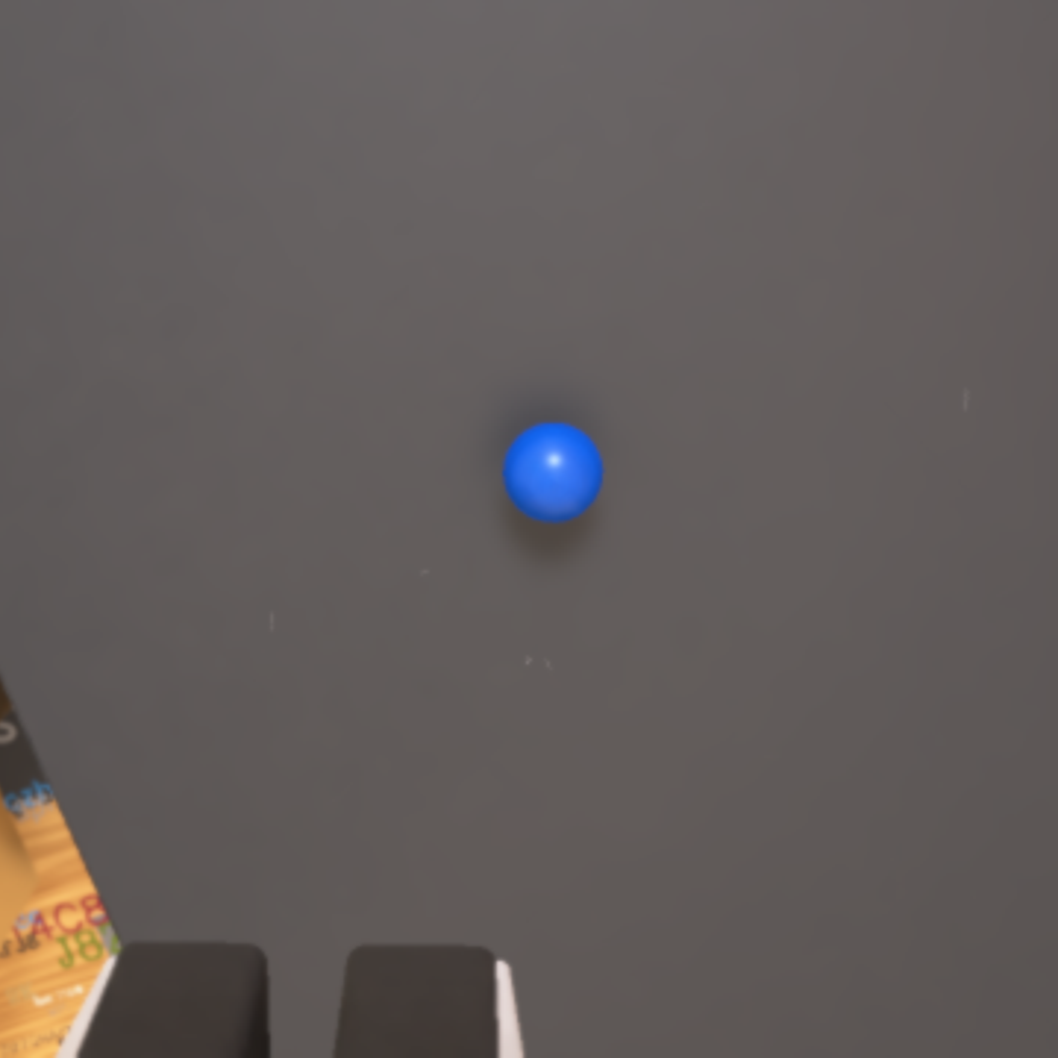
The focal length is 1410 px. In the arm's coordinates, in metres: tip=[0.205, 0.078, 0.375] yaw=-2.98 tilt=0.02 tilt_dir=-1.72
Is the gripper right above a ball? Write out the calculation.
Ball: pixel (553, 471)
Spot straight below the gripper: (417, 376)
Offset right in the picture ≈ 0.035 m
Offset up in the picture ≈ -0.019 m
Picture right, in the arm's axes = (cos(yaw), sin(yaw)) = (cos(-2.98), sin(-2.98)) = (-0.987, -0.161)
Picture up, in the arm's axes = (-sin(yaw), cos(yaw)) = (0.161, -0.987)
Move = offset right × picture right + offset up × picture up = 0.035 × (-0.987, -0.161) + (-0.019) × (0.161, -0.987) = (-0.038, 0.013) m
Goal = tip + move = (0.205, 0.078) + (-0.038, 0.013) = (0.167, 0.091) m
Length of the move = √((-0.038)² + 0.013²) = 0.040 m
Lined up (within 0.02 m)? 0.040 ≥ 0.02, so no
